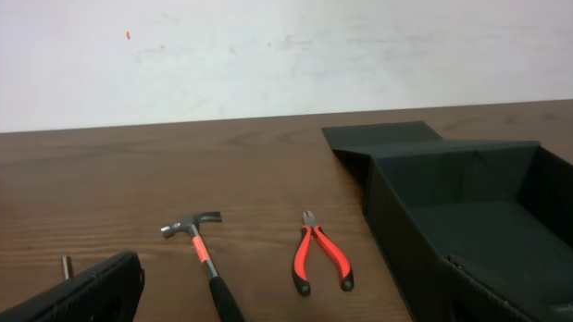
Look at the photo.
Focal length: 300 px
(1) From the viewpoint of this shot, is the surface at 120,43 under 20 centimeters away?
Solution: No.
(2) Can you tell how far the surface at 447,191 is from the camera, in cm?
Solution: 35.0 centimeters.
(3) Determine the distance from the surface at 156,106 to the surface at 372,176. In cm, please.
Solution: 45.1 centimeters.
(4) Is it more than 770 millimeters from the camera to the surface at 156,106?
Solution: No.
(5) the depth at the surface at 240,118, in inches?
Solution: 24.0 inches.
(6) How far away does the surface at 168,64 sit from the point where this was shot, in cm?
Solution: 54.5 centimeters.
